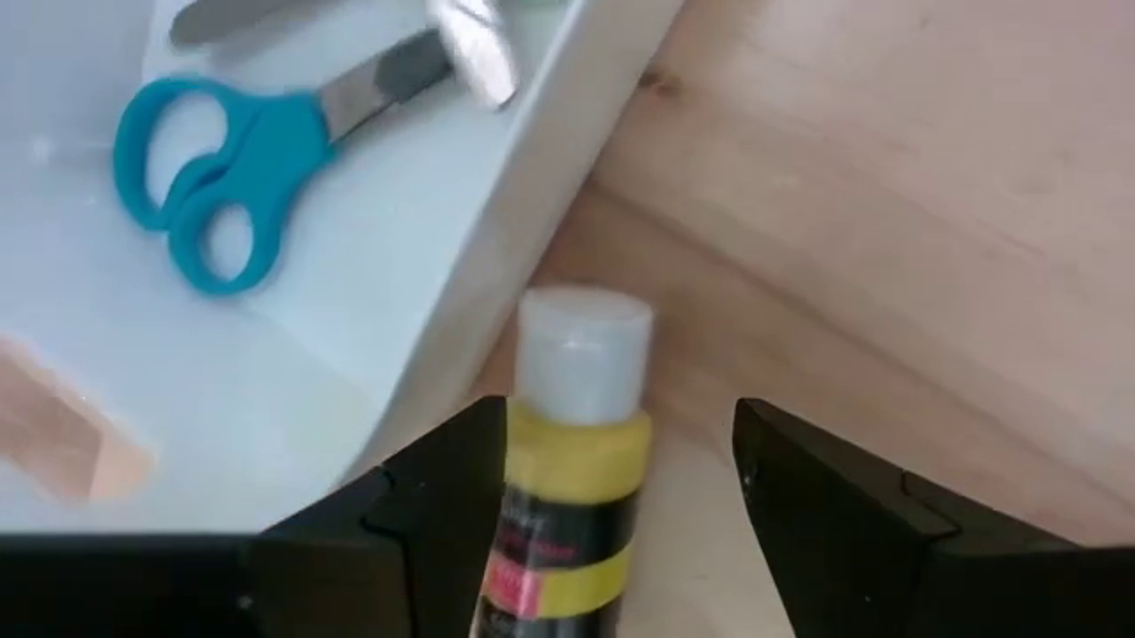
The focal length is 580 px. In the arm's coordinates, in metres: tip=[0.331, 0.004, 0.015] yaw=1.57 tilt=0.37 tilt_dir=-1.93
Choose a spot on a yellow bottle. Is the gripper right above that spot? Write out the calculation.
Yellow bottle: at (577, 419)
Spot straight below the gripper: (628, 414)
Offset right in the image ≈ -0.009 m
Offset up in the image ≈ 0.000 m
Image right, in the arm's axes = (cos(yaw), sin(yaw)) = (cos(1.57), sin(1.57)) = (0.001, 1.000)
Image up, in the arm's axes = (-sin(yaw), cos(yaw)) = (-1.000, 0.001)
Move = offset right × image right + offset up × image up = -0.009 × (0.001, 1.000) + 0.000 × (-1.000, 0.001) = (0.000, -0.009) m
Target = tip + move = (0.331, 0.004) + (0.000, -0.009) = (0.331, -0.005) m
Length of the move = √(0.000² + (-0.009)²) = 0.009 m
Lined up (within 0.02 m)? 0.009 < 0.02, so yes
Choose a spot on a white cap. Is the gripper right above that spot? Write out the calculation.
White cap: at (586, 325)
Spot straight below the gripper: (628, 414)
Offset right in the image ≈ -0.008 m
Offset up in the image ≈ 0.018 m
Image right, in the arm's axes = (cos(yaw), sin(yaw)) = (cos(1.57), sin(1.57)) = (0.001, 1.000)
Image up, in the arm's axes = (-sin(yaw), cos(yaw)) = (-1.000, 0.001)
Move = offset right × image right + offset up × image up = -0.008 × (0.001, 1.000) + 0.018 × (-1.000, 0.001) = (-0.018, -0.008) m
Target = tip + move = (0.331, 0.004) + (-0.018, -0.008) = (0.313, -0.004) m
Length of the move = √((-0.018)² + (-0.008)²) = 0.01970 m
Lined up (within 0.02 m)? 0.01970 < 0.02, so yes
